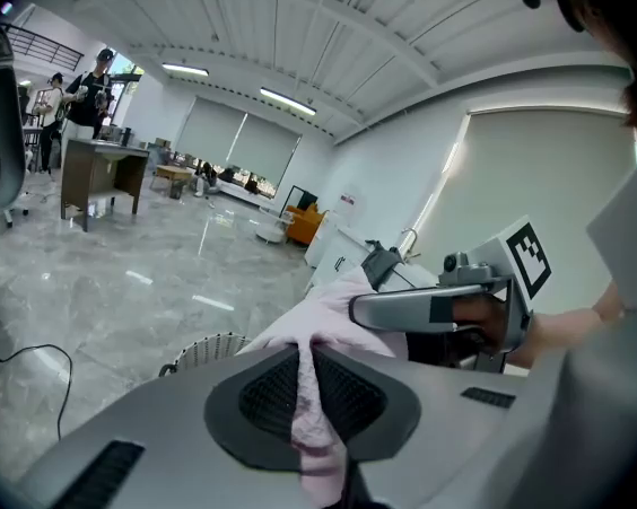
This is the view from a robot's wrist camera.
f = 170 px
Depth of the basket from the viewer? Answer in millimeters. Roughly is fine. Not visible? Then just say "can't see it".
The depth of the basket is 406 mm.

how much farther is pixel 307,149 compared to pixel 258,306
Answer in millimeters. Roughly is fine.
The distance from the camera to pixel 307,149 exceeds that to pixel 258,306 by 2521 mm.

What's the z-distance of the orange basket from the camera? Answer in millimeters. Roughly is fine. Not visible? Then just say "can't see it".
can't see it

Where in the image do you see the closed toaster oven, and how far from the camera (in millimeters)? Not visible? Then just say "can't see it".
can't see it

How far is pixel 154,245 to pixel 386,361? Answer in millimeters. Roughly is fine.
Pixel 154,245 and pixel 386,361 are 1818 mm apart.

